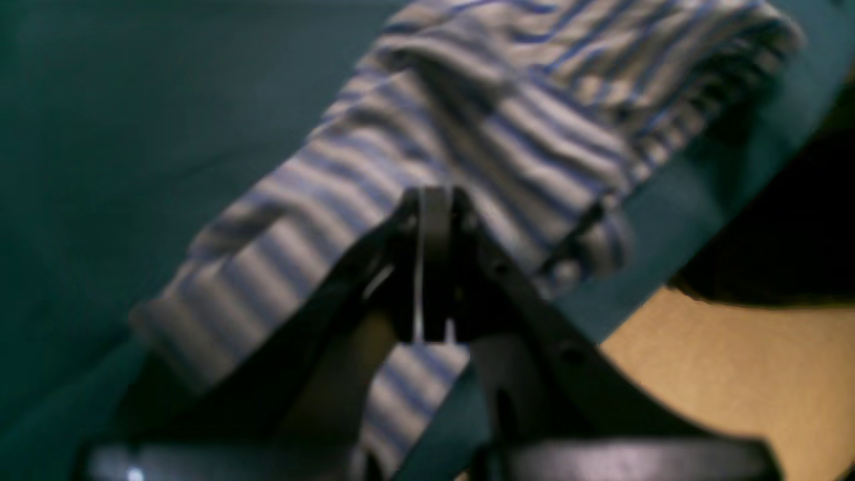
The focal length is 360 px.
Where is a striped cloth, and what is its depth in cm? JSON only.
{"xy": [622, 65], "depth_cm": 23.2}
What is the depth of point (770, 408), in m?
1.080
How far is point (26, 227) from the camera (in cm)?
18.4
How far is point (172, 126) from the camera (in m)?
0.198
